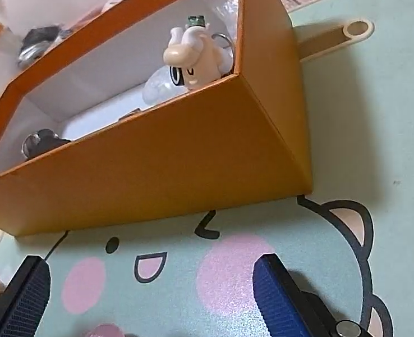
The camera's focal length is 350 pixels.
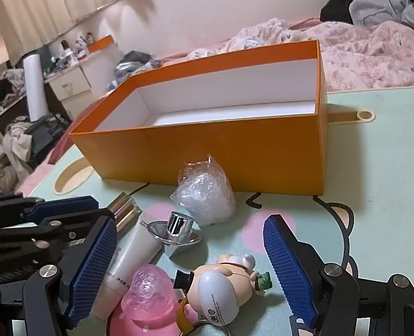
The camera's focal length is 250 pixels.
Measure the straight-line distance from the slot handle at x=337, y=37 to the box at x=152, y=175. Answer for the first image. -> about 13.3 cm
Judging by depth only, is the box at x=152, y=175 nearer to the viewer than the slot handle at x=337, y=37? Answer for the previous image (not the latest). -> yes
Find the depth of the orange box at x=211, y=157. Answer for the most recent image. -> about 16.6 cm
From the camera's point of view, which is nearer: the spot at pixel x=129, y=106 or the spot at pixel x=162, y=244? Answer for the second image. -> the spot at pixel x=162, y=244
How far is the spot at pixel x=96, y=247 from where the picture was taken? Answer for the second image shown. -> about 8.8 cm
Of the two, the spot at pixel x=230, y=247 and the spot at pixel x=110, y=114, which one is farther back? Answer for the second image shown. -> the spot at pixel x=110, y=114
